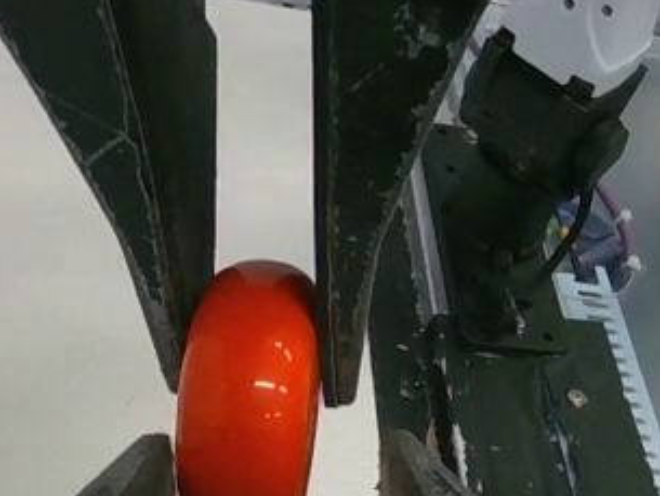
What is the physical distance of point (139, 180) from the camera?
111 mm

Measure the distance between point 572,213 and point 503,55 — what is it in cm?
17.3

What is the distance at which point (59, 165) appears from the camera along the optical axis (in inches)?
20.49

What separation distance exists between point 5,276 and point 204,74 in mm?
348

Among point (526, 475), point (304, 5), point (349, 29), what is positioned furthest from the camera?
point (304, 5)

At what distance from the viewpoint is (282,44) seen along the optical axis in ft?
2.20

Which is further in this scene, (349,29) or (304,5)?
(304,5)

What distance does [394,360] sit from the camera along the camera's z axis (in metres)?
0.49

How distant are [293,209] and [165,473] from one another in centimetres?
42.3

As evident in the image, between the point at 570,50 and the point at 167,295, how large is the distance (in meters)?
0.35

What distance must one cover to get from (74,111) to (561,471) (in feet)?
1.33

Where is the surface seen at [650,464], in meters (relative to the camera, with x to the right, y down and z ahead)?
(0.178, 0.121, 0.467)

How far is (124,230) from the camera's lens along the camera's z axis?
0.12m

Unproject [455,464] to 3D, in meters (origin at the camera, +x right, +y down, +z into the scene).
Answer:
(0.066, 0.115, 0.441)

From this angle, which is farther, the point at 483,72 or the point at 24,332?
the point at 483,72

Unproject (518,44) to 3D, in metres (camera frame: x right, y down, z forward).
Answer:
(0.096, -0.103, 0.451)

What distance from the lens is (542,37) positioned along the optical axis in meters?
0.44

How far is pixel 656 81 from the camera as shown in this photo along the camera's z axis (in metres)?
0.76

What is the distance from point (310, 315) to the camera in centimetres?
13.1

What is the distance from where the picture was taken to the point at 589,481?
0.45 metres

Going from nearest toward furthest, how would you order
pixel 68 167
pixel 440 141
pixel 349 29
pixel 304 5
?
1. pixel 349 29
2. pixel 68 167
3. pixel 440 141
4. pixel 304 5

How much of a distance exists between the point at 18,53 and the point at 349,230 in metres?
0.05

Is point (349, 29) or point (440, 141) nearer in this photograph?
point (349, 29)
